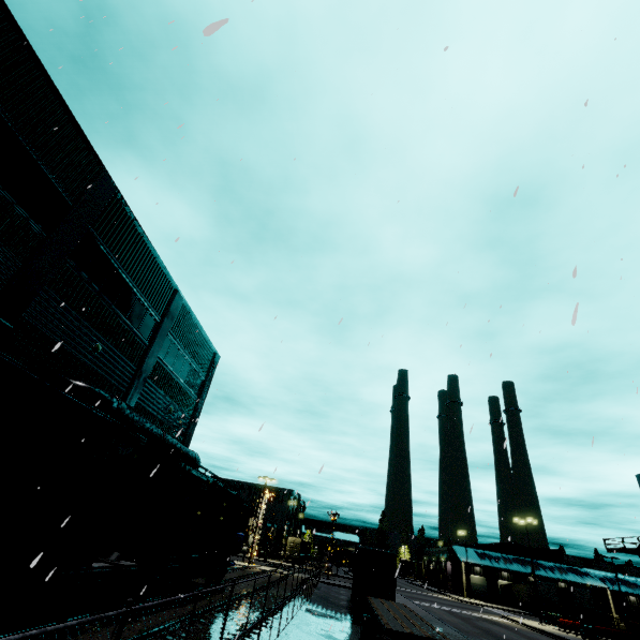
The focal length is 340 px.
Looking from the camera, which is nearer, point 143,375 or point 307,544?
point 143,375

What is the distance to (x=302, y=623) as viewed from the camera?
1596 centimetres

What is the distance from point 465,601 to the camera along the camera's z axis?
53.2 meters

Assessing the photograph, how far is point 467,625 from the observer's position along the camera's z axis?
2758 cm

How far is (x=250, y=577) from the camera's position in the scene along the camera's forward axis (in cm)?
2856

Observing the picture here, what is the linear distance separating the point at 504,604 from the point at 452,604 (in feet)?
88.4

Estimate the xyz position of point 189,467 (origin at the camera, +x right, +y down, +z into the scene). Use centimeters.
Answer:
(-550, 621, 1403)

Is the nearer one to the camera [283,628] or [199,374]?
[283,628]

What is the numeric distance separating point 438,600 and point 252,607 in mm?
43607

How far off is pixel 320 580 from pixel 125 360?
36.8 metres

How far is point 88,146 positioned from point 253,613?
844 inches

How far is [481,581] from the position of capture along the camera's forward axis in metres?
65.5

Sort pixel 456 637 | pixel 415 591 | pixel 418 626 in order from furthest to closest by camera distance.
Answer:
pixel 415 591, pixel 456 637, pixel 418 626

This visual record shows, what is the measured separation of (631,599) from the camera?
67.6 m

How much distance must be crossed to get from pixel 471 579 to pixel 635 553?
39536mm

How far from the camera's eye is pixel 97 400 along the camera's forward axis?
920 centimetres

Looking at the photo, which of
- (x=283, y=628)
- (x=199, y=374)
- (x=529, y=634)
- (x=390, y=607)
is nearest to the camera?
(x=283, y=628)

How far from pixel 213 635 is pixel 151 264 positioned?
54.2ft

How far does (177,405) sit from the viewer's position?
22719 millimetres

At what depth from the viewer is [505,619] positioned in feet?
126

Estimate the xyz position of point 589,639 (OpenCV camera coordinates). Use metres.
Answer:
(24.15, 28.95, 31.11)

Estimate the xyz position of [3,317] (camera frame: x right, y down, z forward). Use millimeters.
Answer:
(-10368, -27, 10925)

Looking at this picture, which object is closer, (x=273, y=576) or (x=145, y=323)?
(x=145, y=323)
